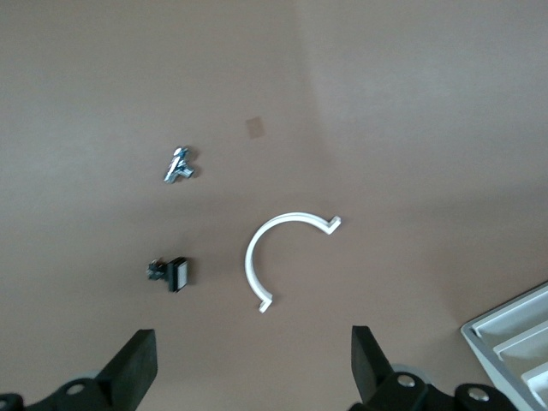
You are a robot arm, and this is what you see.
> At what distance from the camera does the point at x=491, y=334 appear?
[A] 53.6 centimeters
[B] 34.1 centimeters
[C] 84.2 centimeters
A
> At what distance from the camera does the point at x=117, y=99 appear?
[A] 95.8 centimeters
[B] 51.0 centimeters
B
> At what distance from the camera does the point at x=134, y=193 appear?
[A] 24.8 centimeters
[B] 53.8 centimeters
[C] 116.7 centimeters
B
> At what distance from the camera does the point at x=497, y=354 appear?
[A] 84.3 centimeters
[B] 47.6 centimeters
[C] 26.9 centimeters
B
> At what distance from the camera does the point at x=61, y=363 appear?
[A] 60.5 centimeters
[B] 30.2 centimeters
A
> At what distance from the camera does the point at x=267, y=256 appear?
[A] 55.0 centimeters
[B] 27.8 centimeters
A
